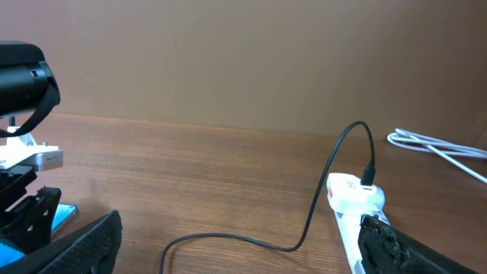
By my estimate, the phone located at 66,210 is 33.8 centimetres from the camera.
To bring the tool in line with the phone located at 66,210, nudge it left.
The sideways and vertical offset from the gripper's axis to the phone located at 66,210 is 24.3 centimetres to the left and 16.2 centimetres down.
